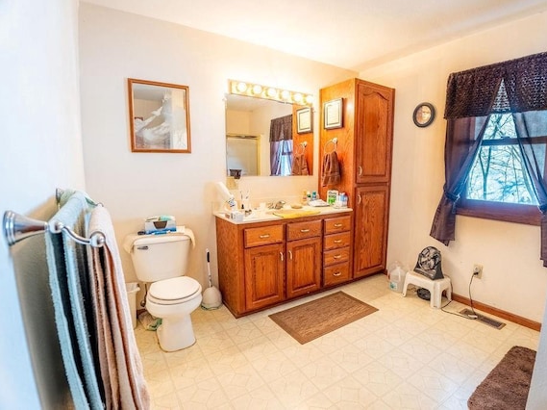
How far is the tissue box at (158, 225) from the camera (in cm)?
236.9
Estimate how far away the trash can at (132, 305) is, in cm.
231.1
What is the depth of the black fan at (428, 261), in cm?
283.6
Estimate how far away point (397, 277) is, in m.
3.05
